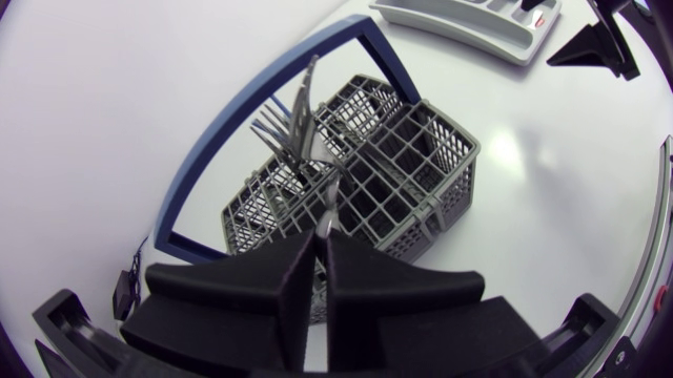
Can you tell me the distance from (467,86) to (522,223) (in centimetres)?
20.4

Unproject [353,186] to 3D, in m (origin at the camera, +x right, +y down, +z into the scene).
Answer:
(0.021, 0.012, 0.181)

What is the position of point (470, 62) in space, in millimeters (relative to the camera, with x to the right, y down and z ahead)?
(226, -171, 297)

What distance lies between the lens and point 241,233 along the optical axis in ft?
0.748

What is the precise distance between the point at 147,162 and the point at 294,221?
63.9 cm

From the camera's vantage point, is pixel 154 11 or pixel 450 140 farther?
pixel 154 11

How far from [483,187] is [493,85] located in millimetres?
158

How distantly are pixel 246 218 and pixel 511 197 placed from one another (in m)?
0.282

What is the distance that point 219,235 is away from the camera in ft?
1.407

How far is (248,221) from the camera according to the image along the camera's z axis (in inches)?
8.91

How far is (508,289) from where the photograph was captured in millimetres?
163

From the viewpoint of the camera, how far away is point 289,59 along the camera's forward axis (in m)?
0.117

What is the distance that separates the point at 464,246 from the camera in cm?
21.0

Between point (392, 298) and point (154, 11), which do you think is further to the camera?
point (154, 11)

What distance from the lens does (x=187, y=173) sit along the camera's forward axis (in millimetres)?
125

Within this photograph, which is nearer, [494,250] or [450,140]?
[450,140]

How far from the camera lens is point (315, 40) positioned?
0.117 meters

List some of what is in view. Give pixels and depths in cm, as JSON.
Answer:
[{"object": "cutlery basket", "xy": [410, 179], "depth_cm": 15.6}]
